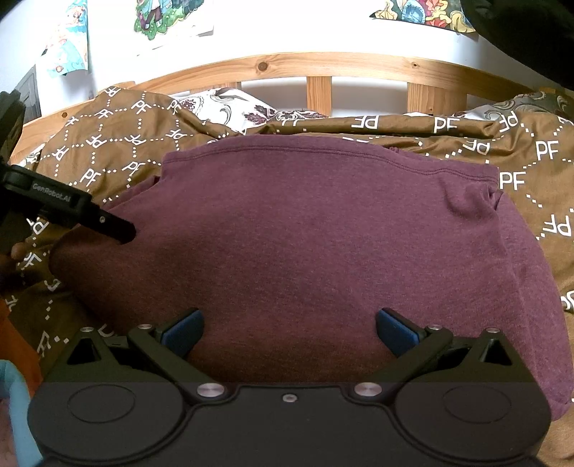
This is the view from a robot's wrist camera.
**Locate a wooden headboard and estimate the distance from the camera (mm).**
(x=323, y=68), 419 millimetres

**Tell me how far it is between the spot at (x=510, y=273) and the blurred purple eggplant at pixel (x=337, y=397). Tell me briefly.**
I can't see the blurred purple eggplant here.

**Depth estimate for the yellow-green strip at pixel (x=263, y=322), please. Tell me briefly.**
I don't see a yellow-green strip.

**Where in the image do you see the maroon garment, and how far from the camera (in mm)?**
(x=323, y=244), 196 millimetres

